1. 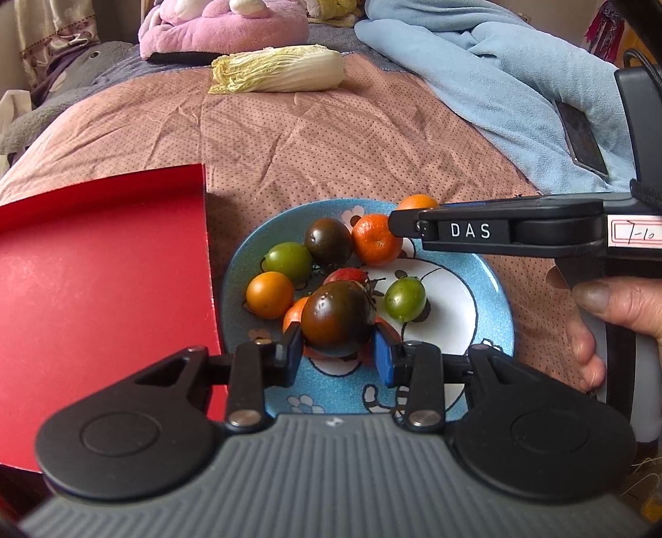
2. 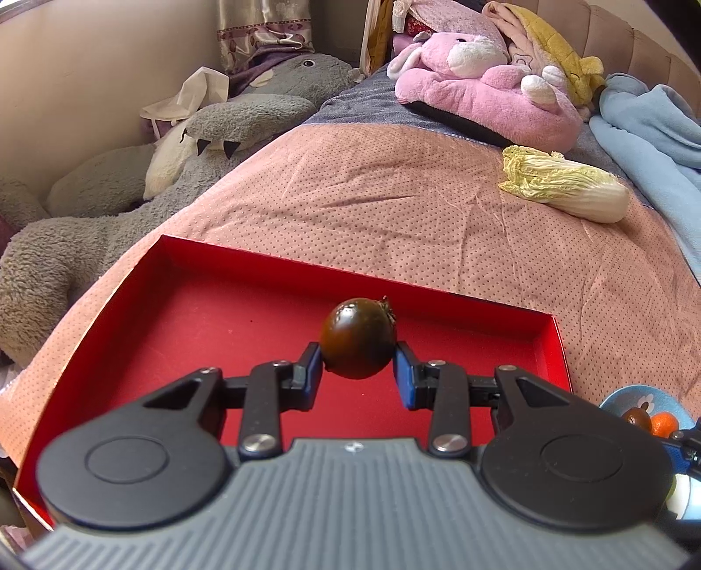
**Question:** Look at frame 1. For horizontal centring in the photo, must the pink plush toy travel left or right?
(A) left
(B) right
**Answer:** B

